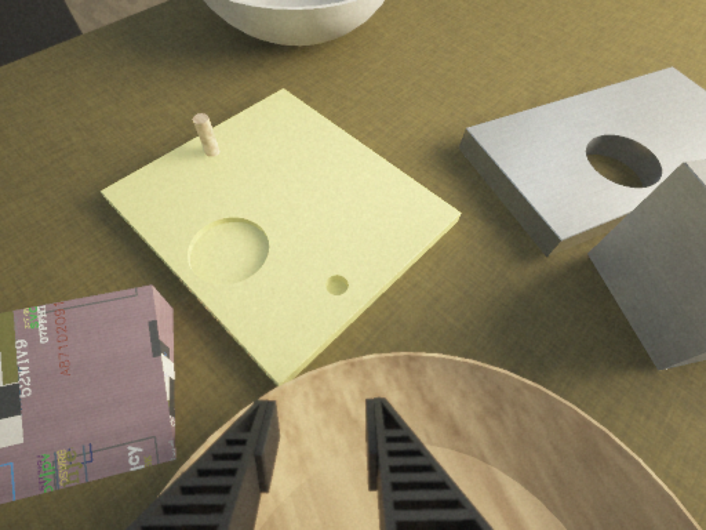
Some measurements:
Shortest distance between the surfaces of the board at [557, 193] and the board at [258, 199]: 3.2 cm
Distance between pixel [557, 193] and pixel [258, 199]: 16.3 cm
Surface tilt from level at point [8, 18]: 90°
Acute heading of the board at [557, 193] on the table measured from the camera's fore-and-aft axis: 62°
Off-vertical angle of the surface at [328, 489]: 90°
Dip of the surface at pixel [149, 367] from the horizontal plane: 20°
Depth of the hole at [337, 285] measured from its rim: 0.6 cm
